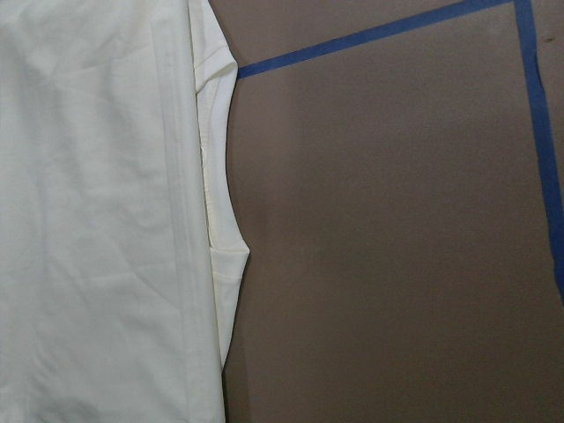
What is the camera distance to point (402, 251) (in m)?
0.291

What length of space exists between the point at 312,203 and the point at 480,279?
13.0cm

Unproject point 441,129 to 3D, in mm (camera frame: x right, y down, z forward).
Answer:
(111, -57, 286)

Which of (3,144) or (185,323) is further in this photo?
(3,144)

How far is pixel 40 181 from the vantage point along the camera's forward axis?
44.2 cm

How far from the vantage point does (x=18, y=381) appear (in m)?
0.438

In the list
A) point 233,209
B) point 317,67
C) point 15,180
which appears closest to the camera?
point 317,67

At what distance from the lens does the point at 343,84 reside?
31.6cm

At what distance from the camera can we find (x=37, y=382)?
426 mm

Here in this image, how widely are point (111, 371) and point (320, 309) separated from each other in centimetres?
21.8

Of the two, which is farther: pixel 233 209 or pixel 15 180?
pixel 15 180

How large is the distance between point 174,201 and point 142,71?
5.23 inches

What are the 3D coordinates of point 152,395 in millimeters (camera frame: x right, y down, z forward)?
(-117, 166, 365)

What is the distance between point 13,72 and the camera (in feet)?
1.556

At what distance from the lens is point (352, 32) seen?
0.316 m

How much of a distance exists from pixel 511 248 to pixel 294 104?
190mm

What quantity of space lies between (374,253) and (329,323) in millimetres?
64

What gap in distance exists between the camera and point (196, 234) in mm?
357

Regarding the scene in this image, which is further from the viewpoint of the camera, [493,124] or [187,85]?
[187,85]

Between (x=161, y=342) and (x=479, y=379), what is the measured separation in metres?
0.257

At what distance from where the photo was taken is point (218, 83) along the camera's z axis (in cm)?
35.7

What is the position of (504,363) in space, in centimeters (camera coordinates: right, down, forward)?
(14.2, 9.9, 26.1)

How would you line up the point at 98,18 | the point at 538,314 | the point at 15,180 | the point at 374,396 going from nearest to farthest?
the point at 538,314 → the point at 374,396 → the point at 98,18 → the point at 15,180
